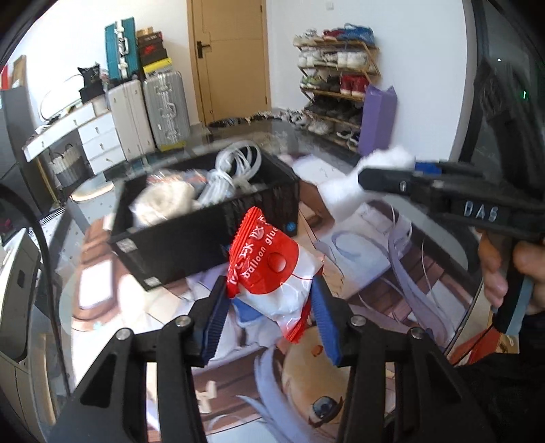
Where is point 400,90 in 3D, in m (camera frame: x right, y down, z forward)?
(0.901, -0.952, 1.025)

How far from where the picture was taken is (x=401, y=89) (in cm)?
101.2

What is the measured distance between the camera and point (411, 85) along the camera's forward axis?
92.8 cm

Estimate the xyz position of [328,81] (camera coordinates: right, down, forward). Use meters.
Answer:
(0.454, -1.148, 1.329)

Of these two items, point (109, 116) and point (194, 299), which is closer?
point (194, 299)

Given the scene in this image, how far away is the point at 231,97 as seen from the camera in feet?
6.799

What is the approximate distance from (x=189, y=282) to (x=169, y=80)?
5.843 feet

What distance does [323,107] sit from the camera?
1.501 meters

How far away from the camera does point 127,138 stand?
134.8 cm

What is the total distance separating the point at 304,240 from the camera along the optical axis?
236 millimetres

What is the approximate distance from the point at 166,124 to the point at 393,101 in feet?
5.862

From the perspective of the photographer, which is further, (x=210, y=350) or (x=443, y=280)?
(x=443, y=280)

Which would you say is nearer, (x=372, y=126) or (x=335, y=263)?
(x=335, y=263)

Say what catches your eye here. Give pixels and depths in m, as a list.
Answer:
- foam (344,191): 0.161 m

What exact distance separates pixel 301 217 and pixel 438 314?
20.3 centimetres

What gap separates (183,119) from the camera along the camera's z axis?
5.049ft

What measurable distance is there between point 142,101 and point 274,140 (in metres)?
1.476

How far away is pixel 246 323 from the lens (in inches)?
6.50
